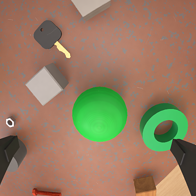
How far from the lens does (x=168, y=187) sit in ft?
3.571

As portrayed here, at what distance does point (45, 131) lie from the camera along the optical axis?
0.209m

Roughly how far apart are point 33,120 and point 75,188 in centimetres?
14.0

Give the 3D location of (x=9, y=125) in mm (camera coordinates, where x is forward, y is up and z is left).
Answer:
(202, -38, 123)

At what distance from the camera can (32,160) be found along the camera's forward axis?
229 mm

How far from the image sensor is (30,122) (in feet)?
0.676

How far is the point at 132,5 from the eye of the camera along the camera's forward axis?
154 millimetres

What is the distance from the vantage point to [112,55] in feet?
0.571

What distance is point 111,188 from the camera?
244 millimetres

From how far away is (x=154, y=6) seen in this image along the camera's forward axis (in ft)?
0.502

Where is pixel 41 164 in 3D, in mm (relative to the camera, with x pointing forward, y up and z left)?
(230, -104, 89)

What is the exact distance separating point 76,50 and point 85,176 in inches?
7.33

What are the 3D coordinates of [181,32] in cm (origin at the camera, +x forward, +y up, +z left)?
(16.1, 7.6, -9.8)

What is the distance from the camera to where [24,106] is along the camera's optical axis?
19.8 cm

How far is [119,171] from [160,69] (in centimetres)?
15.9
